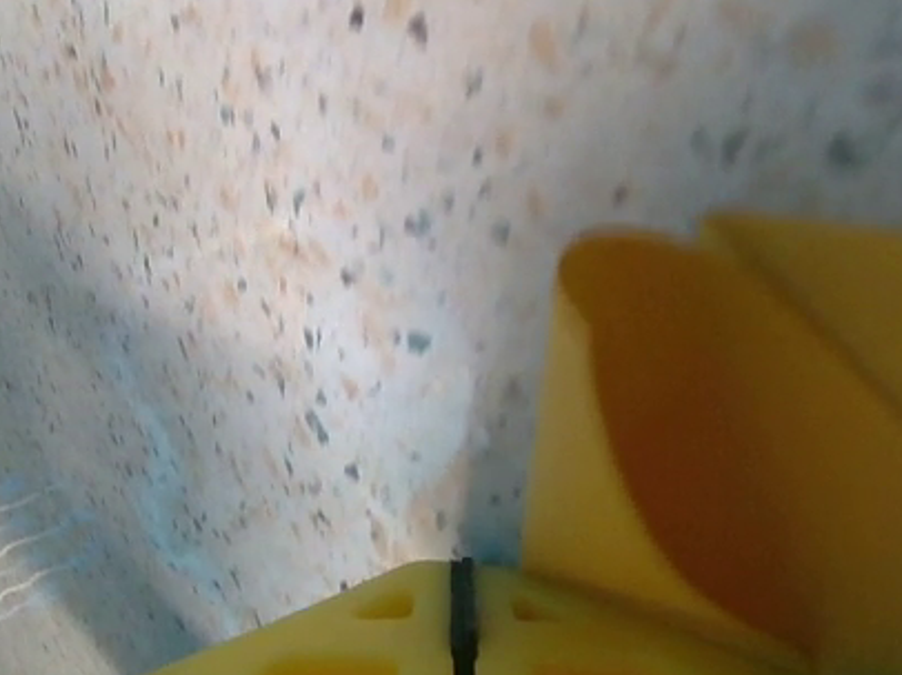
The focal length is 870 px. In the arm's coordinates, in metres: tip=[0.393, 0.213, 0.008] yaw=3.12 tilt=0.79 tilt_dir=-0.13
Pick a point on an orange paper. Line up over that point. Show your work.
Orange paper: at (807, 429)
Going straight down, the gripper lands at: (479, 596)
Error right in the image ≈ 0.032 m
Error up in the image ≈ 0.036 m
Image right, in the arm's axes = (cos(yaw), sin(yaw)) = (cos(3.12), sin(3.12)) = (-1.000, 0.022)
Image up, in the arm's axes = (-sin(yaw), cos(yaw)) = (-0.022, -1.000)
Move = error right * image right + error up * image up = 0.032 * (-1.000, 0.022) + 0.036 * (-0.022, -1.000) = (-0.033, -0.035) m
New position = tip + move = (0.393, 0.213) + (-0.033, -0.035) = (0.360, 0.178) m
Distance to move = sqrt((-0.033)^2 + (-0.035)^2) = 0.048 m
Lined up before moving (within 0.02 m)? 0.048 >= 0.02, so no
